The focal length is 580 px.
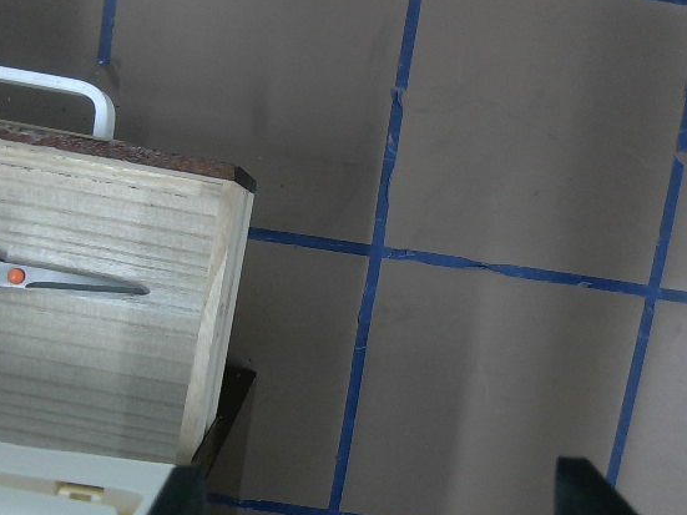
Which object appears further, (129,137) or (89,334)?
(129,137)

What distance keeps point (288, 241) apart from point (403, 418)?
0.184m

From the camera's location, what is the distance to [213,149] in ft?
1.582

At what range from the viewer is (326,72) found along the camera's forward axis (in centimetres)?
47.8

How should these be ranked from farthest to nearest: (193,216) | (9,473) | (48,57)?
(48,57), (193,216), (9,473)

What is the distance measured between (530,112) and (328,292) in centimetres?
22.4

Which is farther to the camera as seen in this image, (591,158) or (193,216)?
(591,158)

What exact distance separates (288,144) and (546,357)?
0.286m

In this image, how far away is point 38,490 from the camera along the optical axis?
0.249 metres

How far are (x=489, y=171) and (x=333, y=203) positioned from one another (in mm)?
133

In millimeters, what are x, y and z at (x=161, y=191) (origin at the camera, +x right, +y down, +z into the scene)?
(-113, -41, 359)

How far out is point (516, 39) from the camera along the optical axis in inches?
18.80

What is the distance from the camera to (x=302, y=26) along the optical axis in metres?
0.474

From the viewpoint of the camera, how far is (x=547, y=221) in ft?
1.613

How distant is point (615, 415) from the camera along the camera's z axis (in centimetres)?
50.9

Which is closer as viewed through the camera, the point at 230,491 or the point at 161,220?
the point at 161,220

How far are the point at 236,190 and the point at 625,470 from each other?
429mm

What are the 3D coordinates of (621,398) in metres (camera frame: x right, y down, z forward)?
(0.242, 0.123, 0.507)

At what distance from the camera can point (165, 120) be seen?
18.88 inches

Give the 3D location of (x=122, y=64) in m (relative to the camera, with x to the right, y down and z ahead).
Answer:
(-0.181, -0.159, 0.475)

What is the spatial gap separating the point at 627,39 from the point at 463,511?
425mm

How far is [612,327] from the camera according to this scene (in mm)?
501

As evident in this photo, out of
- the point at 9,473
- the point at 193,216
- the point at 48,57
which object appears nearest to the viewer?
the point at 9,473
